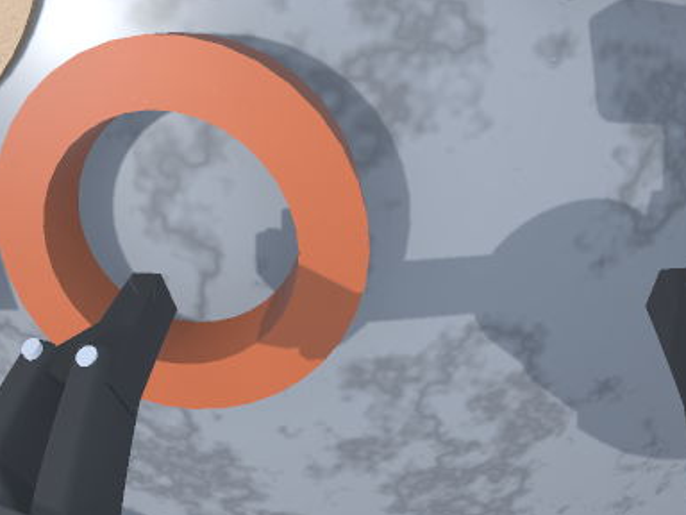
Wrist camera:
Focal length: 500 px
Input: Distance of pixel (543, 172) from camera < 20 cm? Write 1 for yes and 0 for no.
Output: 1
Input: Depth of pixel (567, 465) minus depth of pixel (193, 272) (centimetres)?
Output: ~5.2 cm
Input: So how far away from us is pixel (590, 263) in this picture (centimetres)?
Output: ~16.5 cm
Input: Is pixel (99, 227) more than 40 cm from where the picture was taken? Write 1 for yes and 0 for no.
Output: 0
Input: What distance is pixel (568, 322) from the camera at (centimetres)?
Output: ~17.6 cm
